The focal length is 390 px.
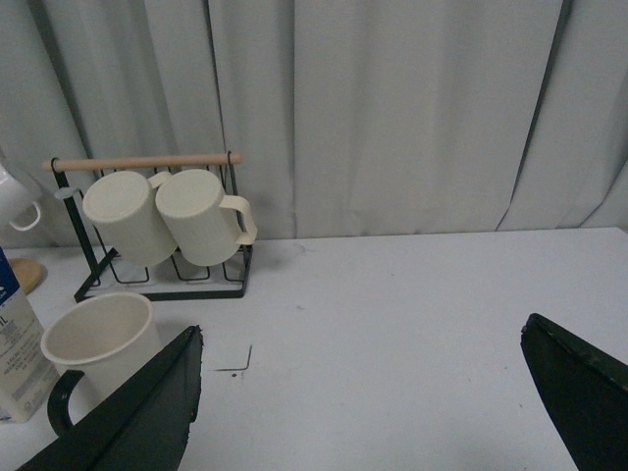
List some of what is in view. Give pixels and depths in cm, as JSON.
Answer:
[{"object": "cup", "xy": [99, 343], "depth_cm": 40.5}]

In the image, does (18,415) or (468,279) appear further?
(468,279)

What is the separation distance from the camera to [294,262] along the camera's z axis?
1.964 feet

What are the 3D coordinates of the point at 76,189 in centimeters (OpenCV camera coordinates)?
(-27.9, -5.9, 45.4)

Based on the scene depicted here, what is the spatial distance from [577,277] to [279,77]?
49.2 centimetres

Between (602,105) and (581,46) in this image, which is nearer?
(581,46)

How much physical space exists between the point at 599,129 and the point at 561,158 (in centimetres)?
5.6

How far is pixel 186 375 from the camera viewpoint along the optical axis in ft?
0.29

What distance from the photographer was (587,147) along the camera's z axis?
551 millimetres

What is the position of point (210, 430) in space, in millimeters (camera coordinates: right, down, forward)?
(-97, 177, 361)

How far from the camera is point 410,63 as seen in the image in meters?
0.49

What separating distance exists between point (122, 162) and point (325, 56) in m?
0.29

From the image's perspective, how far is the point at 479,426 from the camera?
35.7 centimetres

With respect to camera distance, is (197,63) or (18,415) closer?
(18,415)

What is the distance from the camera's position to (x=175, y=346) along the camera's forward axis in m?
0.09

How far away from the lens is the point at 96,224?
0.43 metres

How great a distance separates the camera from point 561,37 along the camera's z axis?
0.47m

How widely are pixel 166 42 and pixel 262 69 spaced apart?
0.12 m
